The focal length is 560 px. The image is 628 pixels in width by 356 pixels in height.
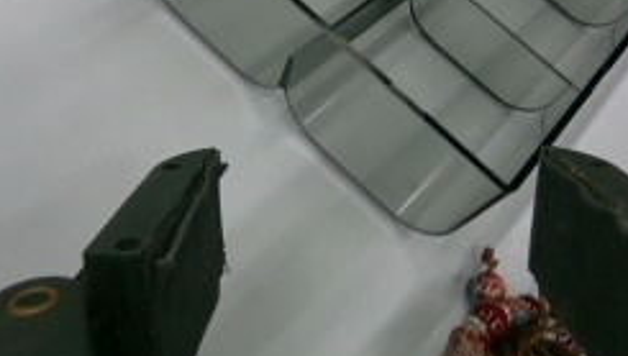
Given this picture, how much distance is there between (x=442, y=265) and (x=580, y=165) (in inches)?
3.01

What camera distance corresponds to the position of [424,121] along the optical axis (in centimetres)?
11.9

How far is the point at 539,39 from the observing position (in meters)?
0.20

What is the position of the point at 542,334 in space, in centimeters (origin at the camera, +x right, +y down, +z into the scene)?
(5.7, 3.9, 13.8)

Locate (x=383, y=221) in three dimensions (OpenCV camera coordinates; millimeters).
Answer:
(20, 12, 158)

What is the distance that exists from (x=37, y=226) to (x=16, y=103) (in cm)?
3.6

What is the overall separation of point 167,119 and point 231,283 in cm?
5.0

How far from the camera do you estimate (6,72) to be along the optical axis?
0.500 ft

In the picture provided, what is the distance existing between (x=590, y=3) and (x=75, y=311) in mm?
220

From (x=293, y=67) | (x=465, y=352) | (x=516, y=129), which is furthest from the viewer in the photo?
(x=516, y=129)

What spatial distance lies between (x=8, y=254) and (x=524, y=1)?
7.44 inches

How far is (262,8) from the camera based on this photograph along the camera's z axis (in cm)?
13.6

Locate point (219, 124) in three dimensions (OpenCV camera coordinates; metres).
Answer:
(-0.027, -0.016, 0.160)

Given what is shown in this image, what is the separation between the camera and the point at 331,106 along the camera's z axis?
0.468 feet

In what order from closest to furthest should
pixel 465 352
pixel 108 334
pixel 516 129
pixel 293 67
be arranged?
pixel 108 334, pixel 465 352, pixel 293 67, pixel 516 129

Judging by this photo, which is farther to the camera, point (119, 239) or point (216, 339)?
point (216, 339)

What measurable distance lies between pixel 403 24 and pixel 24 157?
123 millimetres

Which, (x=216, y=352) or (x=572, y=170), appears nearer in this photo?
(x=572, y=170)

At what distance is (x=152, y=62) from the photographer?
164 millimetres

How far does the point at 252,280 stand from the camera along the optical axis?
144mm

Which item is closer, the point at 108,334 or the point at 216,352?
the point at 108,334

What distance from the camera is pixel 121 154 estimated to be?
0.15m

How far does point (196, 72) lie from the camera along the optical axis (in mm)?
166
